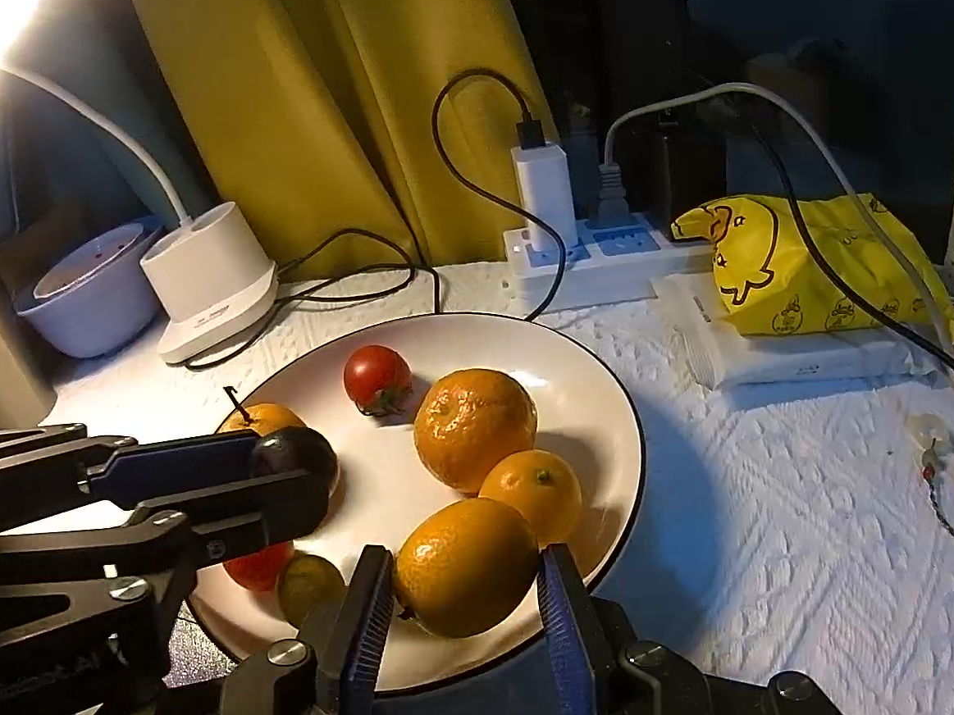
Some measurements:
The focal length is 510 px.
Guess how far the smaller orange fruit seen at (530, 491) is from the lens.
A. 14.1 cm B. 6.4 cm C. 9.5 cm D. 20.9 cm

A

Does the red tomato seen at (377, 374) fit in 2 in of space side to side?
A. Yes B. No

A

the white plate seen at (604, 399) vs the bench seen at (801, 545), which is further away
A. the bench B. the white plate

B

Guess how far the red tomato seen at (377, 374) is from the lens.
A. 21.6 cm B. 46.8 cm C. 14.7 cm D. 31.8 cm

A

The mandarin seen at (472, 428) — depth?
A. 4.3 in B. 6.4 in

B

